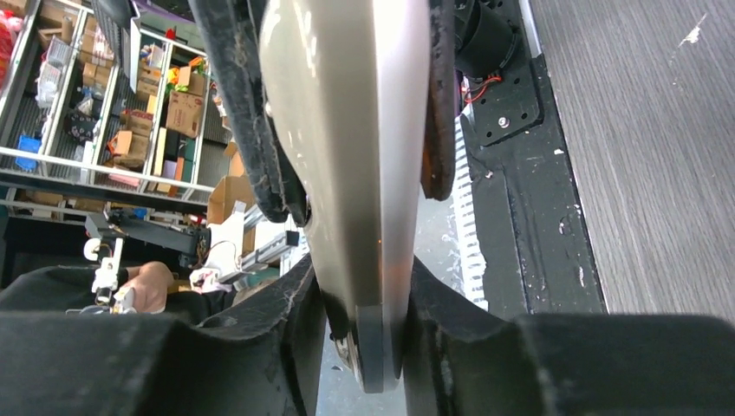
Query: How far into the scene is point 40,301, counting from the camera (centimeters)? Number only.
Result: 79.9
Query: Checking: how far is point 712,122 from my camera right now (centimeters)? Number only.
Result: 24.5
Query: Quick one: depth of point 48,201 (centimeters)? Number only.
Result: 358.8
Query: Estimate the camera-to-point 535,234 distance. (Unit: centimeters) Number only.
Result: 33.2
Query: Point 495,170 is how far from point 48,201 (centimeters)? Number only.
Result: 456.1
